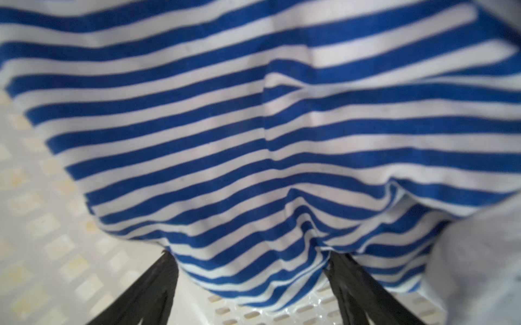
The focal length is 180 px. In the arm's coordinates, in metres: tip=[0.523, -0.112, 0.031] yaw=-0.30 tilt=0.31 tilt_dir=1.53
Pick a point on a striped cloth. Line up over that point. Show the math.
Striped cloth: at (259, 134)
Going straight down, the gripper lands at: (251, 259)
Error right in the image ~ 0.004 m
Error up in the image ~ 0.060 m
Image right, in the arm's axes = (cos(yaw), sin(yaw)) = (cos(-0.30), sin(-0.30)) = (0.955, -0.296)
Image up, in the arm's axes = (-sin(yaw), cos(yaw)) = (0.296, 0.955)
Move = error right * image right + error up * image up = 0.004 * (0.955, -0.296) + 0.060 * (0.296, 0.955) = (0.022, 0.056) m
New position = tip + move = (0.523, -0.112) + (0.022, 0.056) = (0.545, -0.056) m
Length of the move = sqrt(0.022**2 + 0.056**2) = 0.060 m
Lined up to begin with (within 0.02 m)? 0.060 >= 0.02, so no
